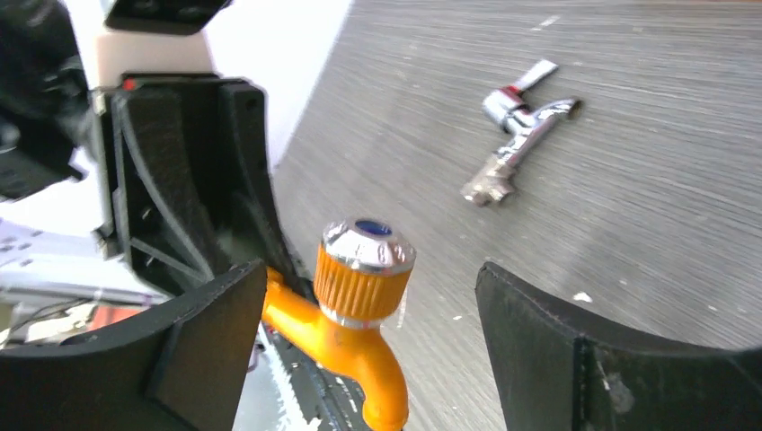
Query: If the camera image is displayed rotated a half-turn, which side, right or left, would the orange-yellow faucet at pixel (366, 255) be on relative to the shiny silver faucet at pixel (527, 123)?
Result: Right
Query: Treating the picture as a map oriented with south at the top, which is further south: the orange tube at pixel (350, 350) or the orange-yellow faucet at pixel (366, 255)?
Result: The orange-yellow faucet
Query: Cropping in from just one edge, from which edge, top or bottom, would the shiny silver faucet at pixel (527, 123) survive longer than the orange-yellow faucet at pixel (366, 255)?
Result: Bottom
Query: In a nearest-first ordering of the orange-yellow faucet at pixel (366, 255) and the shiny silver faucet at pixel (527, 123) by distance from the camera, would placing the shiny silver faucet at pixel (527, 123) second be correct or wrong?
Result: Correct
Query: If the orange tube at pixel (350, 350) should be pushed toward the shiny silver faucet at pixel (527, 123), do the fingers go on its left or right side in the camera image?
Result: Left
